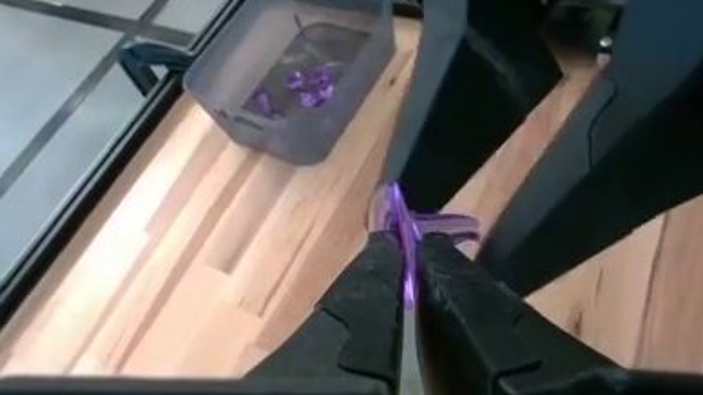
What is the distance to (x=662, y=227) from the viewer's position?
444 mm

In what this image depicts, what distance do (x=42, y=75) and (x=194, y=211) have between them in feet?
6.561

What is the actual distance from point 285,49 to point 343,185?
8.04 inches

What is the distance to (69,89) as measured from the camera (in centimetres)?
212.2

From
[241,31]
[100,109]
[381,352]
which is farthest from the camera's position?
[100,109]

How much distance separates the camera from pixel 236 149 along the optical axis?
1.949ft

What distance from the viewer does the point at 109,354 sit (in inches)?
19.87

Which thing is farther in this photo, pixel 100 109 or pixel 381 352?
pixel 100 109

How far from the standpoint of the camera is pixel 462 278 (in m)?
0.085

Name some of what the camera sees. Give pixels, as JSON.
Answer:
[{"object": "small purple Halloween decoration", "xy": [404, 223]}]

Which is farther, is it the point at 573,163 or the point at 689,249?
the point at 689,249

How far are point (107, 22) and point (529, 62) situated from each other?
8.051 ft

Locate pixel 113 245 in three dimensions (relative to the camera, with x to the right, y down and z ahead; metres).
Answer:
(-0.228, 0.046, 0.566)

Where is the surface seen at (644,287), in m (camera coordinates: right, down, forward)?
(0.212, 0.065, 0.426)

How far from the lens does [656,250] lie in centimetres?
43.7

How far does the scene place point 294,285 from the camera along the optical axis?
1.628ft

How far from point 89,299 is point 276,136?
0.742 ft

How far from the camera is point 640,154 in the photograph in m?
0.111
